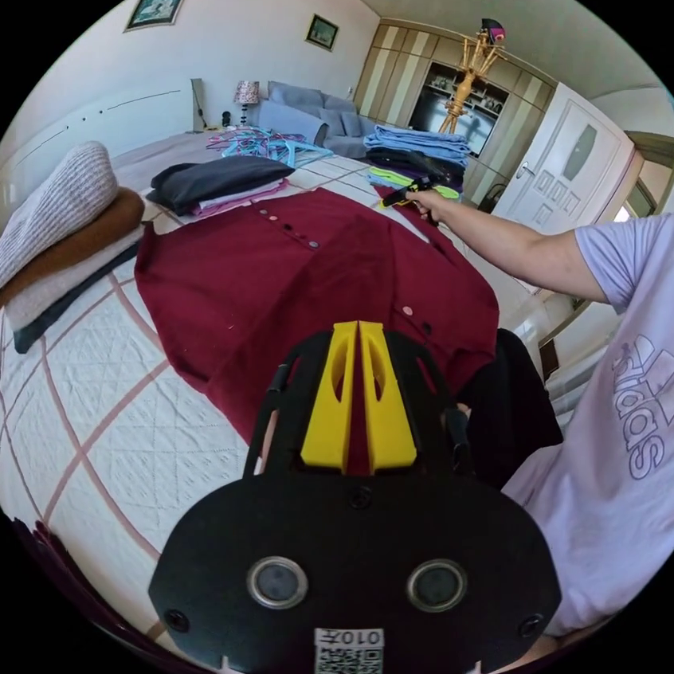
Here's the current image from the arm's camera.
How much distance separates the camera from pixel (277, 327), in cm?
I'd say 28.1 cm.

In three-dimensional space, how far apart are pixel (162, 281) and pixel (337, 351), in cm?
Around 35.4 cm, point to point.

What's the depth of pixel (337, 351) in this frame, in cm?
Pixel (337, 351) sits about 10.3 cm away.

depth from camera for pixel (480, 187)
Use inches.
It's roughly 108.9 in from the lens.

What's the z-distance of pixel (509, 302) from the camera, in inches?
Close to 72.1 in.

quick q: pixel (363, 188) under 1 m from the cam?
yes

